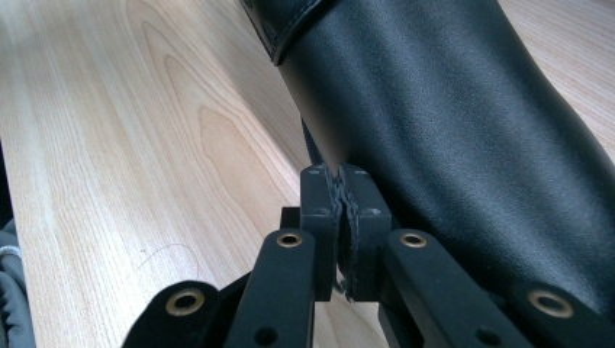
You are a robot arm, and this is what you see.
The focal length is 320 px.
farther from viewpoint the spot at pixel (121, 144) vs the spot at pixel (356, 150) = spot at pixel (121, 144)
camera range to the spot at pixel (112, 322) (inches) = 5.7
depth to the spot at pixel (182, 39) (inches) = 8.6
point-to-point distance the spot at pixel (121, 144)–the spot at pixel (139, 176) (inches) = 1.2
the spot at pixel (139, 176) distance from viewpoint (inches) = 7.0
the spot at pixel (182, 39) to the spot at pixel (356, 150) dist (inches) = 7.2
